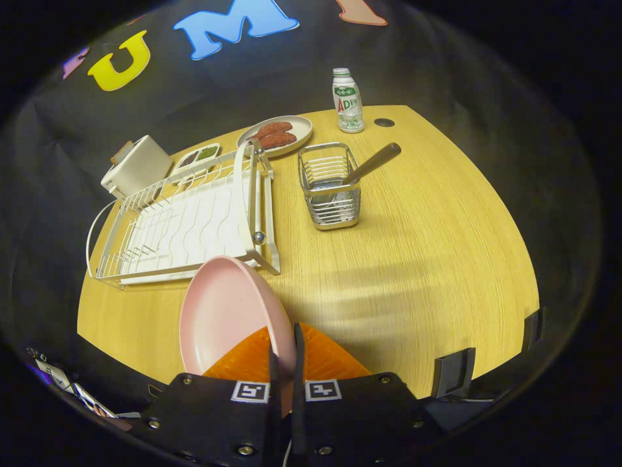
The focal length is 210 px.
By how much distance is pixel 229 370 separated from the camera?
74mm

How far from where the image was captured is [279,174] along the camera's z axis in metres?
0.42

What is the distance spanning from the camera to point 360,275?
257 millimetres

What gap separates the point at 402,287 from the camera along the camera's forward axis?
0.772 feet

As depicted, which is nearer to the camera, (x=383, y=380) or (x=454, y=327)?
(x=383, y=380)

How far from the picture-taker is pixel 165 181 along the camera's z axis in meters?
0.38

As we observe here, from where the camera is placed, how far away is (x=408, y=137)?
0.41 meters

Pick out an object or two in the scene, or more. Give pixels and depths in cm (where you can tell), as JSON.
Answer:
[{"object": "small two-part dish", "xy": [197, 155], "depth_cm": 52.6}, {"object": "pink plate", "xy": [226, 312]}, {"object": "spoon", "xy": [369, 163], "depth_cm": 19.3}, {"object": "white dish rack", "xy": [188, 224], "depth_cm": 38.0}, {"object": "wire basket", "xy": [328, 187]}, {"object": "wooden table", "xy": [418, 259], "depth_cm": 25.2}]

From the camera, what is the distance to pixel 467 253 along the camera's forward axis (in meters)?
0.24

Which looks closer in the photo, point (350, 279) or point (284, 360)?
point (284, 360)

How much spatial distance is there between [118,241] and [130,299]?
24.6 centimetres

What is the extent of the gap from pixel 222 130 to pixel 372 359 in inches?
31.35

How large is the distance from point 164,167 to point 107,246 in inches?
13.78

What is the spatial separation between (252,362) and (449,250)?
0.28 m

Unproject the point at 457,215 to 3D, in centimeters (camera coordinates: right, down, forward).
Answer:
(23.6, -3.5, 27.9)

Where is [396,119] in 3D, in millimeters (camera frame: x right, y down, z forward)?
(247, -362, 472)

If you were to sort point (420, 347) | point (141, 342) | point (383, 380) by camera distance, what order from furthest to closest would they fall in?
point (141, 342)
point (420, 347)
point (383, 380)

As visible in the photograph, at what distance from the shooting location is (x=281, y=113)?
0.58m
